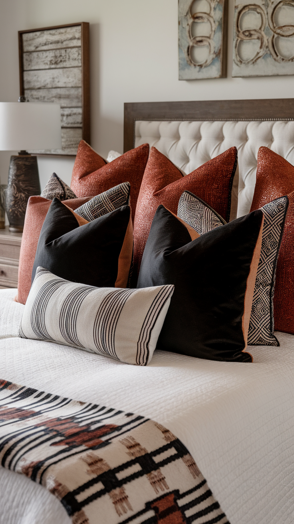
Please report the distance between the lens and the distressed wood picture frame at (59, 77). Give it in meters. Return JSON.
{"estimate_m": 4.83}
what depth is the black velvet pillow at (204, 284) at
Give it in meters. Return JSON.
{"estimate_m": 2.75}
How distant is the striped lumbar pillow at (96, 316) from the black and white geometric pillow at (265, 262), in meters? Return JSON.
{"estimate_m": 0.66}
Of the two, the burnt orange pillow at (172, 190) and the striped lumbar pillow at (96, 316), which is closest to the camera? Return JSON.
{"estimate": "striped lumbar pillow"}
